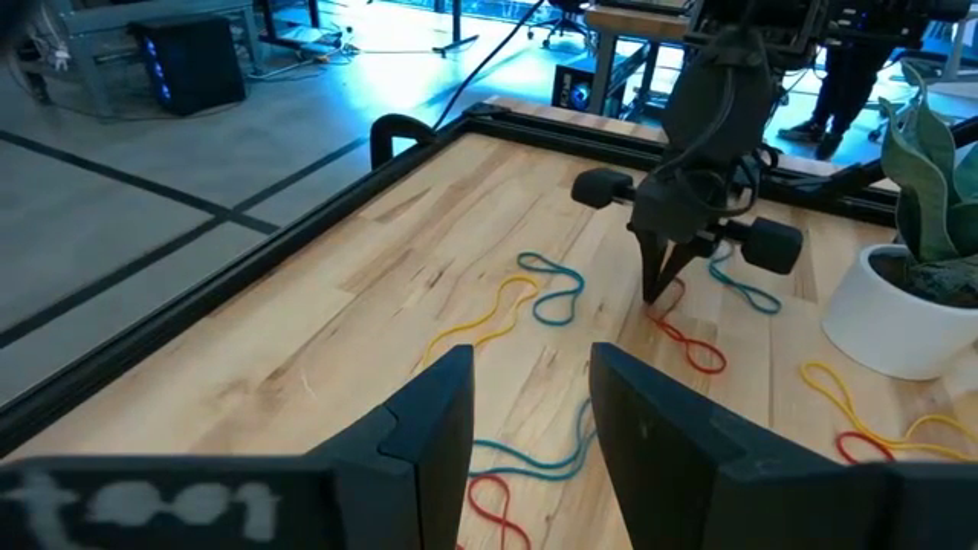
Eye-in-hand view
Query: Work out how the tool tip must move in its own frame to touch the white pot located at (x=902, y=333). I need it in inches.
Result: right 12.3 inches, then down 4.6 inches, then forward 10.0 inches
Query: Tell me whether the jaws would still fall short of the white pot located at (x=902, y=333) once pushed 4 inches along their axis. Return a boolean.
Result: true
